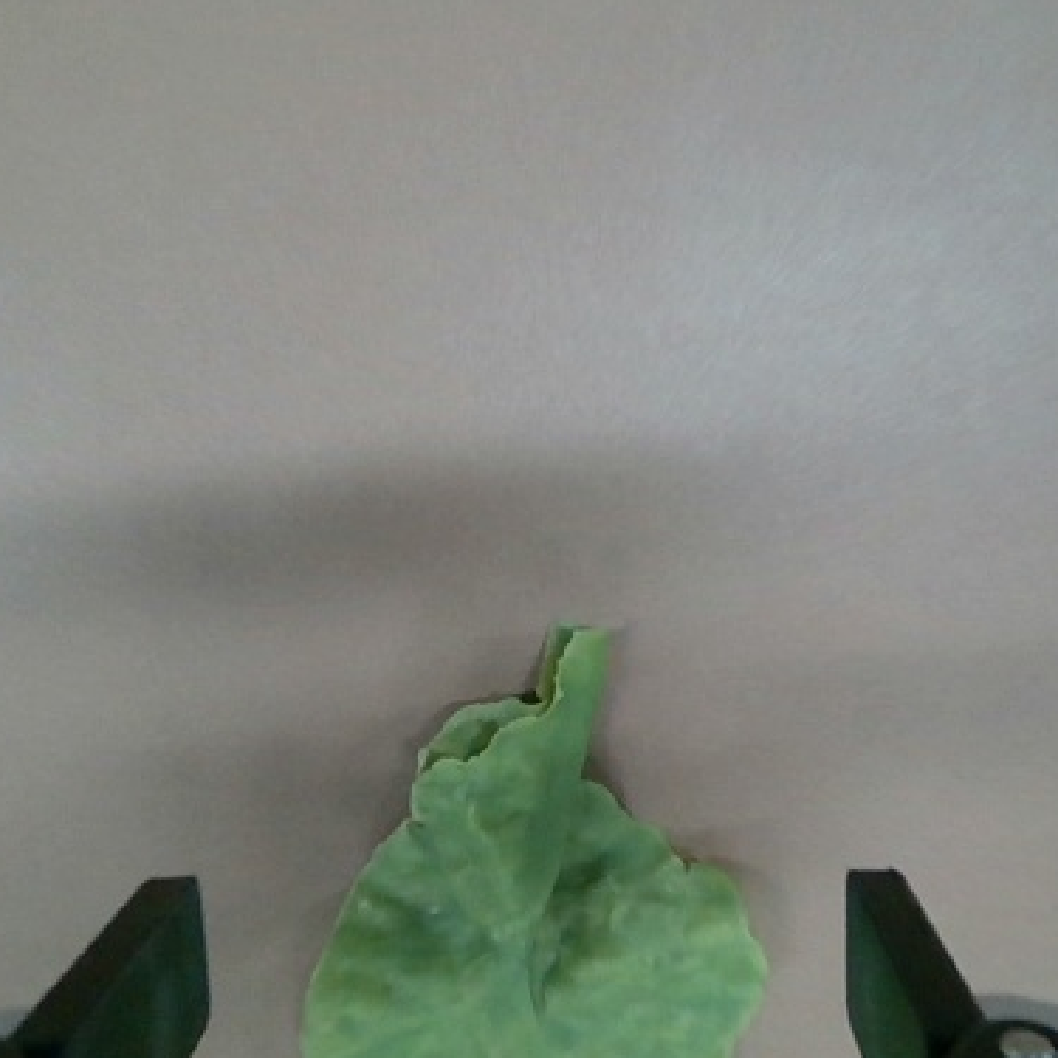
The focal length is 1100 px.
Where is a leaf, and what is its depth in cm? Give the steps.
Pixel: (540, 986)
Edge pixels: (351, 895), (737, 895)
Apparent span = 737 - 351 = 386 px
True span ≈ 9.4 cm
Depth = focal length · true span / apparent span = 1100 · 9.4 / 386 = 26.8 cm
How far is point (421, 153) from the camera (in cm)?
25.2
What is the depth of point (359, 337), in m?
0.256
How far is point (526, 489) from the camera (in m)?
0.258
